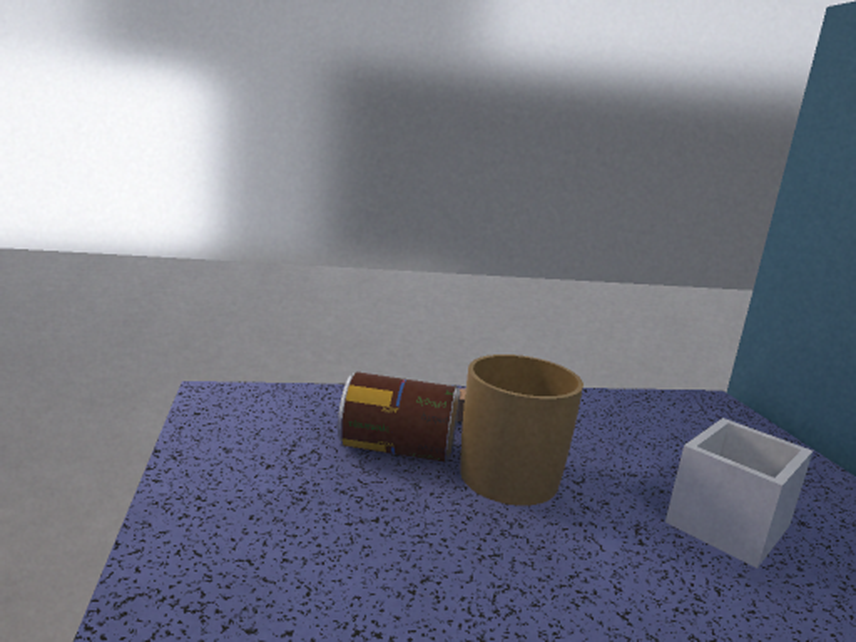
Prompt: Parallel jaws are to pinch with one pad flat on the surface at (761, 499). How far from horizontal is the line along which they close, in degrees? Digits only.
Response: 0

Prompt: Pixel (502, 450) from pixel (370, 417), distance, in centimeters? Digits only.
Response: 12.9

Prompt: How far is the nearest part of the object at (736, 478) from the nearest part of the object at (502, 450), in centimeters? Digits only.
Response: 9.1

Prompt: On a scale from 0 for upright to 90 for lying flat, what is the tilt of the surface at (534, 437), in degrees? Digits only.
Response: 2

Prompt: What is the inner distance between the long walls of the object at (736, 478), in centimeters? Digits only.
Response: 6.3

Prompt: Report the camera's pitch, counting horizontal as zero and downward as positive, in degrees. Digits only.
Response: 17

